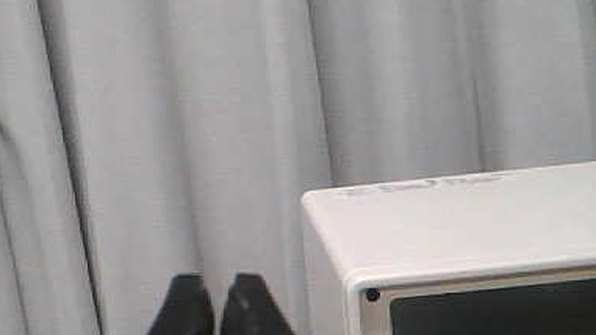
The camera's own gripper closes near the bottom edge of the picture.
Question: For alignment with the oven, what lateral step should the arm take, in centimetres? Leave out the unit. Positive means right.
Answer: 14.2

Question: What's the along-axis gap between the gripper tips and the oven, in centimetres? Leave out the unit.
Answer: 28.5

